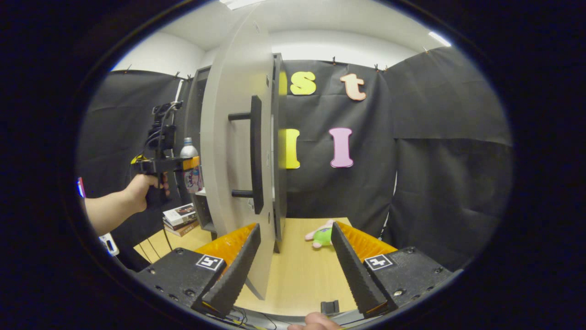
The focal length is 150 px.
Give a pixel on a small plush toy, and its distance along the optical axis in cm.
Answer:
(322, 235), 57.9 cm

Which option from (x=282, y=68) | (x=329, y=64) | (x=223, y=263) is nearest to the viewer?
(x=223, y=263)

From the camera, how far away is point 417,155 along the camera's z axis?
0.627m

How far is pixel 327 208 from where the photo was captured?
0.931 metres

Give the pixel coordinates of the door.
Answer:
(229,151)

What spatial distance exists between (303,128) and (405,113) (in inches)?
27.31

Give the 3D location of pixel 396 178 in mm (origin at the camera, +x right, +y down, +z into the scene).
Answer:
(708, 78, 818)

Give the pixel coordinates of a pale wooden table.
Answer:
(302, 275)

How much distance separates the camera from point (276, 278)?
15.60 inches

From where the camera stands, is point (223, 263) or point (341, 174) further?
point (341, 174)

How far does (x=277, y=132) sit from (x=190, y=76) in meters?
1.266

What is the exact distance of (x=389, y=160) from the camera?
82.0 centimetres

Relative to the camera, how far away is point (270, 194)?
1.536 ft

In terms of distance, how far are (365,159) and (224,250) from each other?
3.046ft

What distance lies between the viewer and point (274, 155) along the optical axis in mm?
459

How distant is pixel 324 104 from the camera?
0.853 m

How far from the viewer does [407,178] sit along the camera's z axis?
2.341 ft

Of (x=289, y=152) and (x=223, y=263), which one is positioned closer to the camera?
(x=223, y=263)

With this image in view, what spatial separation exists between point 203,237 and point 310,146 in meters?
0.842

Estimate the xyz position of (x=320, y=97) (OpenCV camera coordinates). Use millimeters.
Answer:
(183, -531, 851)

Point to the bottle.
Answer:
(188,150)
